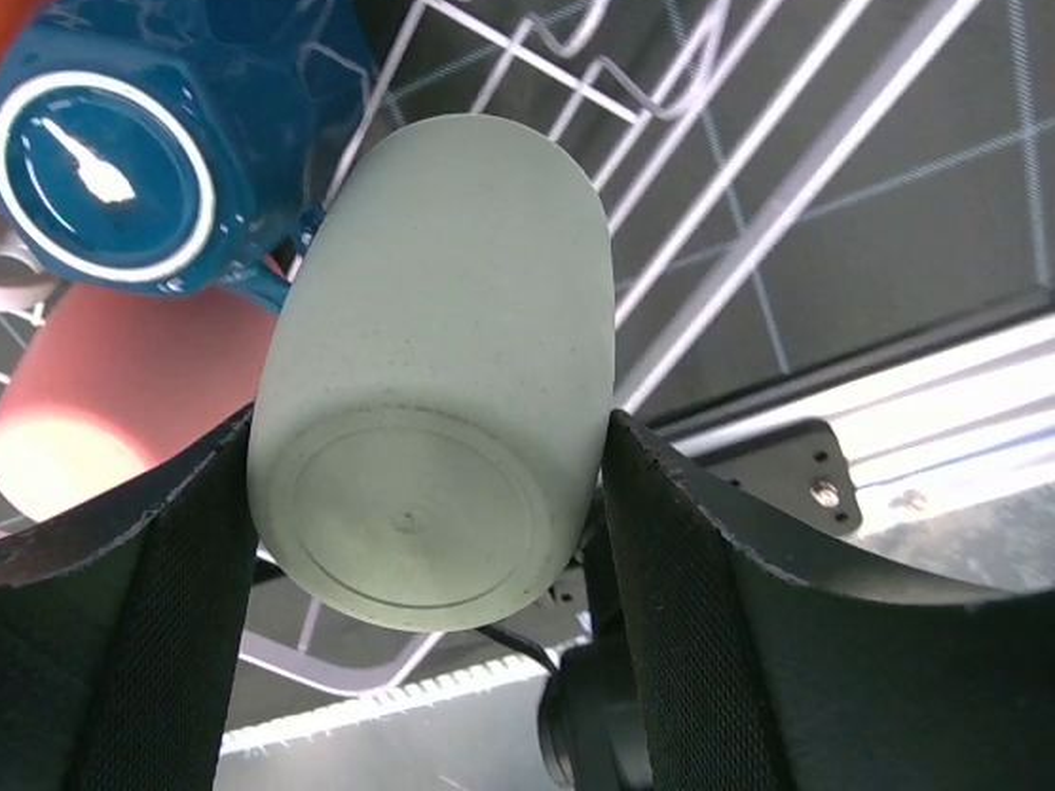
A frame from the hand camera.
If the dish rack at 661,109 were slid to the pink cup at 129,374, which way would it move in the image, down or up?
down

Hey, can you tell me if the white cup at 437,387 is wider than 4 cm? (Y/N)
Y

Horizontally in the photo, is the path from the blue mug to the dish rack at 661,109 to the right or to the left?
right

